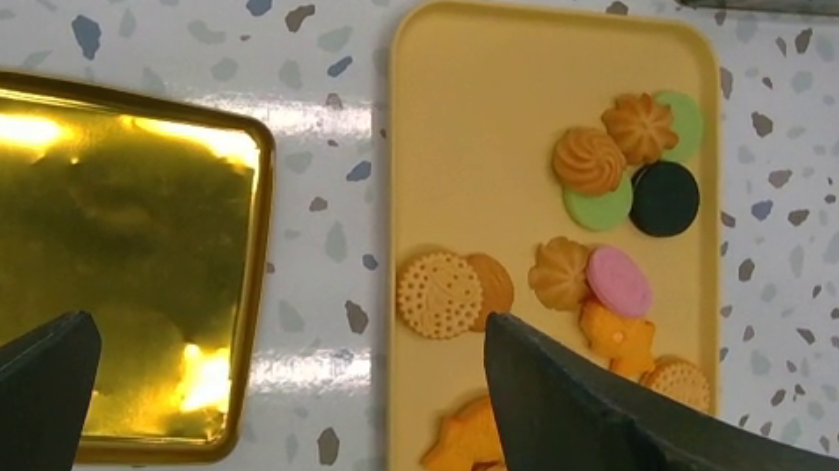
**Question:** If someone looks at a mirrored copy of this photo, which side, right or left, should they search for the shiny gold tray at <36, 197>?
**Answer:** right

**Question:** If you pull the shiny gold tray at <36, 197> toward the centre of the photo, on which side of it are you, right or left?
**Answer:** right

